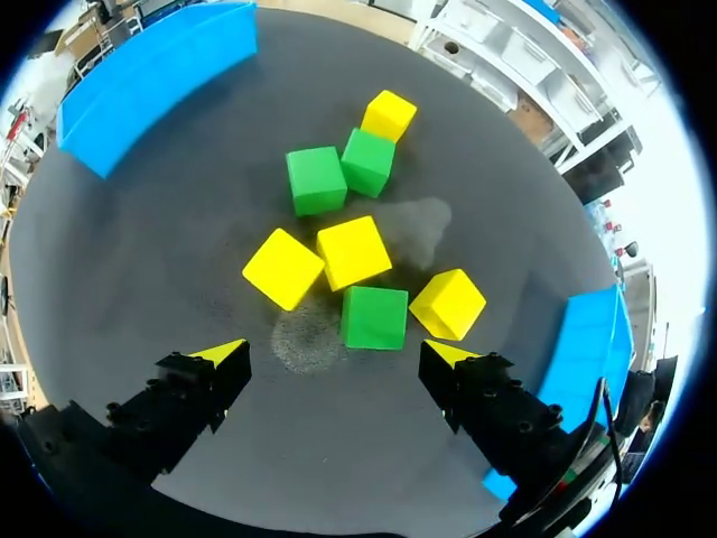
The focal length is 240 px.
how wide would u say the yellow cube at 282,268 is Probably around 1.2in.
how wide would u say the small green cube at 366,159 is Probably around 1.2in.
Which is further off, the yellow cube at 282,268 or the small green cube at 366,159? The small green cube is farther.
